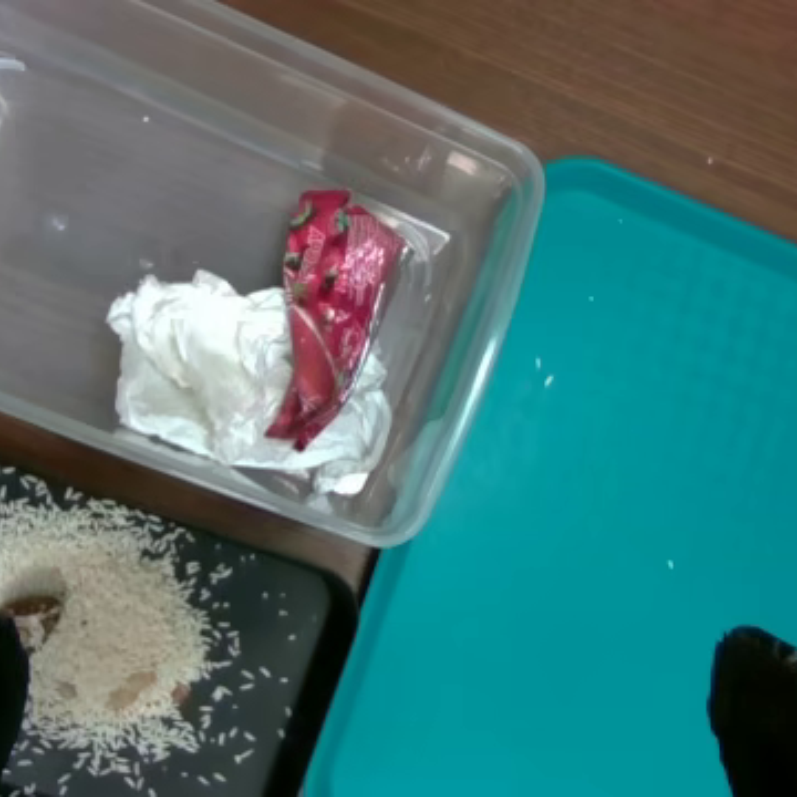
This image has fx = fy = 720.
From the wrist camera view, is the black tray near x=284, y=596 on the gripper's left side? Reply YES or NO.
YES.

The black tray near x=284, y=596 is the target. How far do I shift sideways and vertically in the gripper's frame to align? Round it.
0.05 meters left, then 0.19 meters down.

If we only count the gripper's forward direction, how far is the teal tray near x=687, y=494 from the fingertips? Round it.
About 0.28 meters.

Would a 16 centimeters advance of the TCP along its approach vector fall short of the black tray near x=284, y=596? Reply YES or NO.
YES.

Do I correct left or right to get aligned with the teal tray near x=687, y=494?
Right.

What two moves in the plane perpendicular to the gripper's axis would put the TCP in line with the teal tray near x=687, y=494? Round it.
0.18 meters right, then 0.16 meters down.

